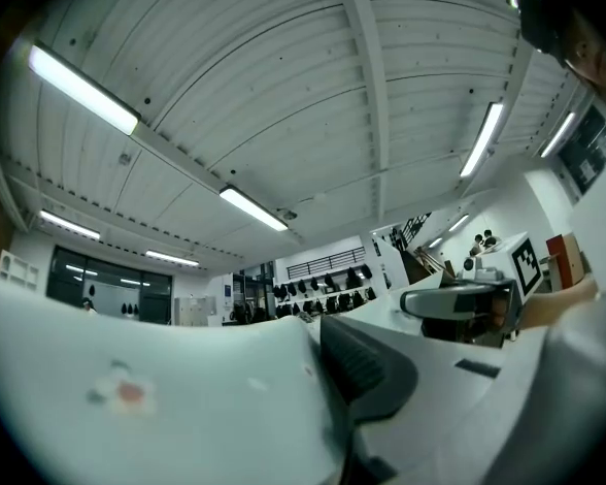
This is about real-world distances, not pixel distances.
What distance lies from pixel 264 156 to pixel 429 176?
8.979 ft

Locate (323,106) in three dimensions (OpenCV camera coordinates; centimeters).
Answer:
(17.7, -126.4, 116.4)

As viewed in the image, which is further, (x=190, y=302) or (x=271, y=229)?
(x=190, y=302)

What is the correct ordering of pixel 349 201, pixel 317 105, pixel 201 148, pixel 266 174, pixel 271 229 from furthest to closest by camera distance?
pixel 271 229
pixel 349 201
pixel 266 174
pixel 201 148
pixel 317 105

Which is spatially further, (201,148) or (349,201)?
(349,201)

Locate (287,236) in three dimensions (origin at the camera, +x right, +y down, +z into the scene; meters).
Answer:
(-0.342, -0.121, 3.292)

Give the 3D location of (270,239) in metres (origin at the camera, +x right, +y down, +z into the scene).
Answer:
(-0.773, -0.061, 3.645)

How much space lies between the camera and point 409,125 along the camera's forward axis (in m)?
1.31

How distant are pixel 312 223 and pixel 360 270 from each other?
1.36 metres

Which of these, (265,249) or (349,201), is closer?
(349,201)

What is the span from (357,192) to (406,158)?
93.6 cm

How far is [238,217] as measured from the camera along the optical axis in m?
2.60

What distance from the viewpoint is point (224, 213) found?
2418 millimetres

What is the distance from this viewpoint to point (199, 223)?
2.54 metres

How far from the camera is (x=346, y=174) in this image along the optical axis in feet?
6.71

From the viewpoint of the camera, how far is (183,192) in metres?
1.81

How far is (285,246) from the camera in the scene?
4.11 meters

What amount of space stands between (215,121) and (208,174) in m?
0.64

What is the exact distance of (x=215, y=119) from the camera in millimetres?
1098

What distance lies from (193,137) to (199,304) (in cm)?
458.5

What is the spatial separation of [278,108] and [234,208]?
165.4 cm

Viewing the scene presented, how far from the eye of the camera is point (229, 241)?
11.163ft

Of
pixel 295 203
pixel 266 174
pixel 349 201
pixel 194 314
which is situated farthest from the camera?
pixel 194 314
